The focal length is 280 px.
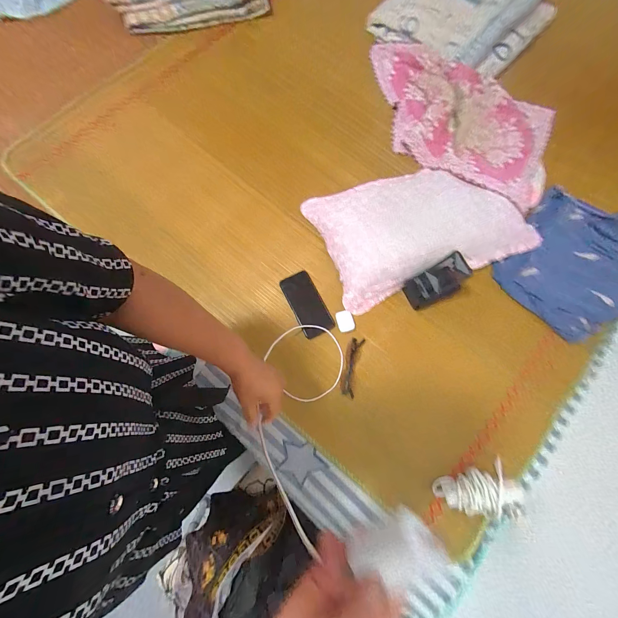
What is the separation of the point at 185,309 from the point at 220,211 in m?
0.50

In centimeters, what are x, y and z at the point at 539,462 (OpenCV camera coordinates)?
(49.7, 33.1, 60.6)

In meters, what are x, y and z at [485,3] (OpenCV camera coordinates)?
(0.577, -1.000, 0.918)

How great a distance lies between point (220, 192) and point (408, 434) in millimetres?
800

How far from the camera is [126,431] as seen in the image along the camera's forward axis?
0.808 feet

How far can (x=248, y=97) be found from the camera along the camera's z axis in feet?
2.84

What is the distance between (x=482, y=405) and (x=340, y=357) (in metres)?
0.34

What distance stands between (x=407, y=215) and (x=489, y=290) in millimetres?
280

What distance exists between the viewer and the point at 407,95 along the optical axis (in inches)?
35.40

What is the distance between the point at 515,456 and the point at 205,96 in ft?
4.12

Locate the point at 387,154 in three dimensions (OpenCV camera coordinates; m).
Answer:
(0.233, -0.460, 0.836)

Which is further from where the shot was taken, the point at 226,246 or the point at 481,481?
the point at 226,246

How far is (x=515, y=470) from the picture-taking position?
57.9 cm

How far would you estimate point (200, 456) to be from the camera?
1.440ft

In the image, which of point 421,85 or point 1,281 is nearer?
point 1,281

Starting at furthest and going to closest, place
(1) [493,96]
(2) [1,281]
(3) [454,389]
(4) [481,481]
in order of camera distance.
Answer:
1. (1) [493,96]
2. (3) [454,389]
3. (4) [481,481]
4. (2) [1,281]

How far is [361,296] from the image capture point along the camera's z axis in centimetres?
67.5

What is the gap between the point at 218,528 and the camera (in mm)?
701

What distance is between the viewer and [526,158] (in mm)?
815

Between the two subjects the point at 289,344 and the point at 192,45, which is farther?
the point at 192,45

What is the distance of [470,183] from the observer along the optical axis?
2.360 ft

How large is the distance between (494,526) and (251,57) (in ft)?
4.51

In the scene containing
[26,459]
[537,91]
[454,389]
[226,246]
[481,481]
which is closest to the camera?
[26,459]
